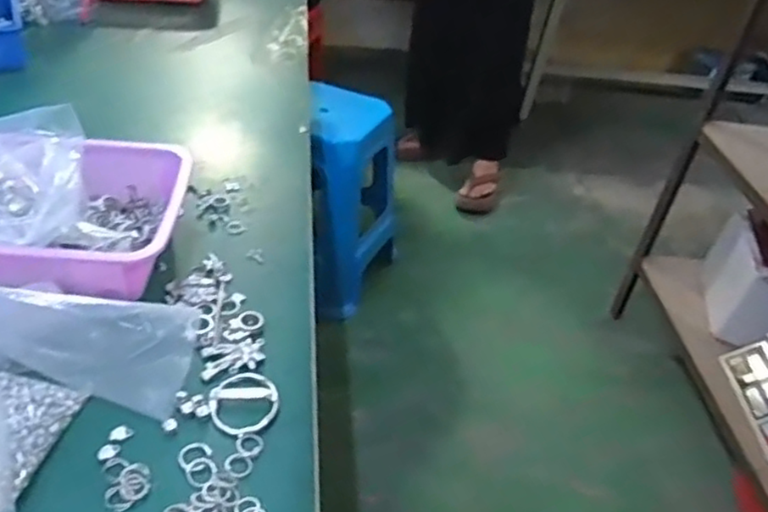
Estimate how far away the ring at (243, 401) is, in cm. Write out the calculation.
Edges: (207, 405), (280, 405)
Actual span ≈ 6.4 cm
Span in pixels = 280 - 207 = 73 px
Focal length ≈ 660 px
Depth = focal length * actual span / span in pixels = 660 * 6.4 / 73 = 57.9 cm
